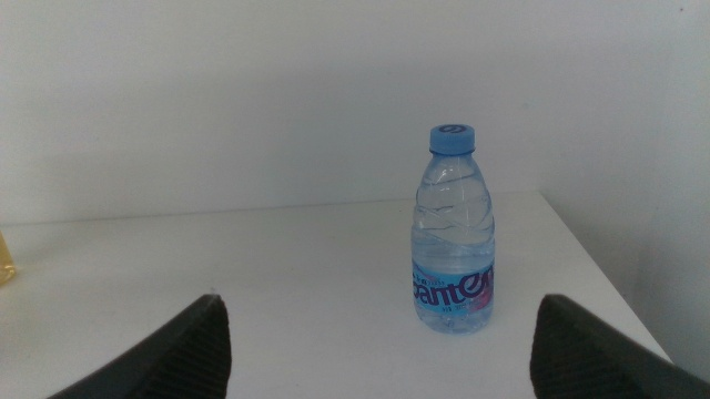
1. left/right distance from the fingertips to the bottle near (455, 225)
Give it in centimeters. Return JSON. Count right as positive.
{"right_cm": 6.6}
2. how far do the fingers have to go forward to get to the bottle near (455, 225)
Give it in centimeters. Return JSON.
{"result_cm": 23.9}
